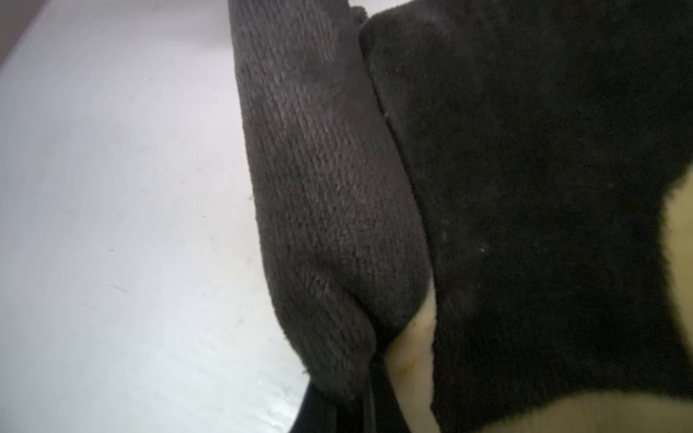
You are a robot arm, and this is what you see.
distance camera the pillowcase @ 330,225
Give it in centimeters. 7.9
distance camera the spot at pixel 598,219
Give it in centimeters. 10.2
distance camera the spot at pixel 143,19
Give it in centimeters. 23.7
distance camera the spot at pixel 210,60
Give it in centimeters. 19.7
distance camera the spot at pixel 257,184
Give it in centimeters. 8.3
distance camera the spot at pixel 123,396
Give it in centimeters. 13.4
